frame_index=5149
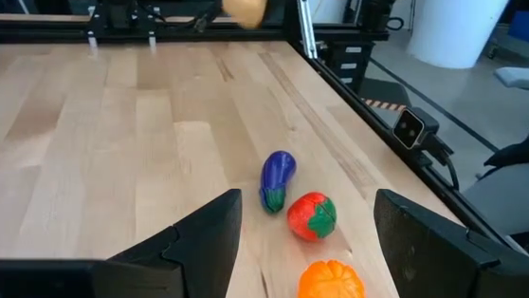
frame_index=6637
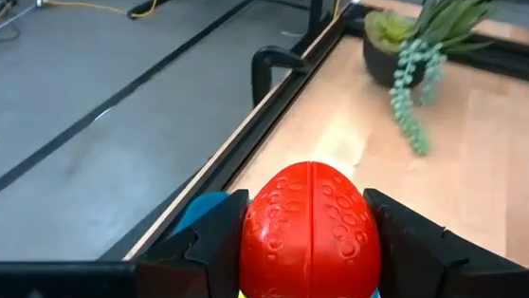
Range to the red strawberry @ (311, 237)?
Around 74 millimeters

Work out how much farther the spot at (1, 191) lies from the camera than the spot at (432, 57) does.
Around 1019 millimeters

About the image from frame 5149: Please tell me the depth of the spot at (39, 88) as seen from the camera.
Around 463 millimeters

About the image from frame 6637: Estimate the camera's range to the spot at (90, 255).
Around 1148 millimeters

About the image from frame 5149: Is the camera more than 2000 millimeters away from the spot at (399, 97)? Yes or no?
Yes

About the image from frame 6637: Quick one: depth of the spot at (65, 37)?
Around 2237 millimeters

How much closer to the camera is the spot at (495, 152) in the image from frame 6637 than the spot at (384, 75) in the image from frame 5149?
2387 millimeters

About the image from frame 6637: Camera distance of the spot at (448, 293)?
Around 56 millimeters

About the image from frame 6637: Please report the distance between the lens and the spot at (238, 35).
Around 2218 millimeters

